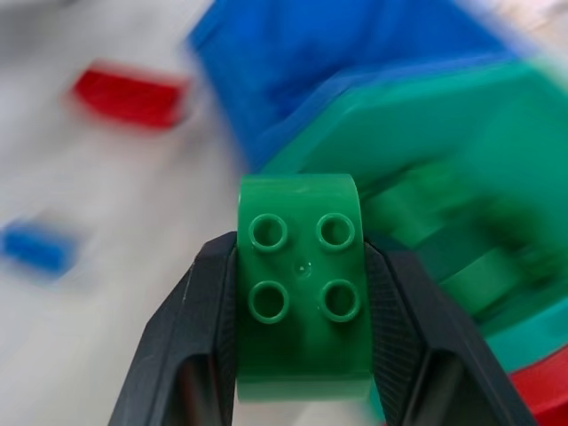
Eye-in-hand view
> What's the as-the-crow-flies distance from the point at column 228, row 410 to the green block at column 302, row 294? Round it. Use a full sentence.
A straight line from the point at column 228, row 410 to the green block at column 302, row 294 would be 1 in long.
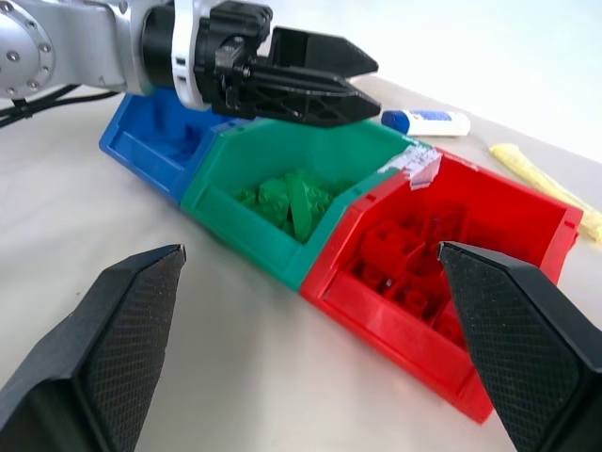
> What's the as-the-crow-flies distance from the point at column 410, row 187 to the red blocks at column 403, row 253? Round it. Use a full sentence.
A straight line from the point at column 410, row 187 to the red blocks at column 403, row 253 would be 2 in long.
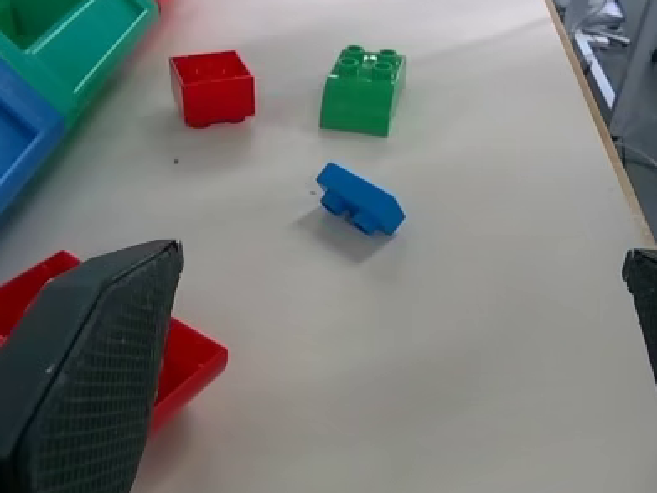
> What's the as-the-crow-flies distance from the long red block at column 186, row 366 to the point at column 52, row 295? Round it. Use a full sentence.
A straight line from the long red block at column 186, row 366 to the point at column 52, row 295 would be 3 in long.
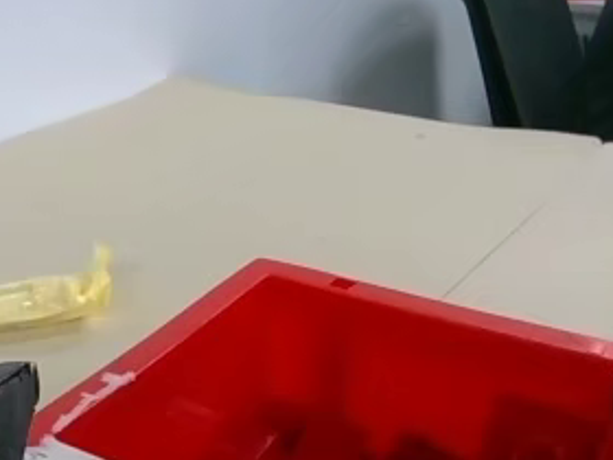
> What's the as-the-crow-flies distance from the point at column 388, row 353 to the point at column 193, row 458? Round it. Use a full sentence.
A straight line from the point at column 388, row 353 to the point at column 193, row 458 would be 3 in long.
